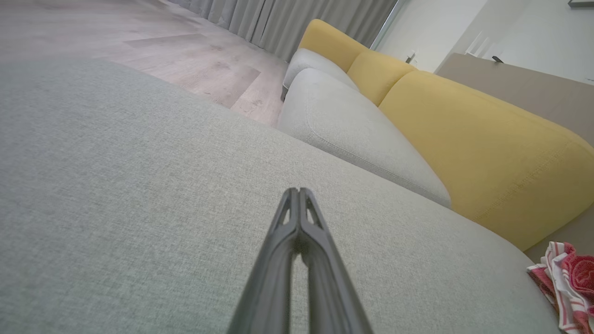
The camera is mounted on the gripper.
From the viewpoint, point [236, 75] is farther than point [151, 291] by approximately 1.613 metres.
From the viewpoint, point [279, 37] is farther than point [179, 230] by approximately 2.993 metres.
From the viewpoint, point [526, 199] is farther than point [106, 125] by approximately 0.410 metres.
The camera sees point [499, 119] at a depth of 0.741 metres.
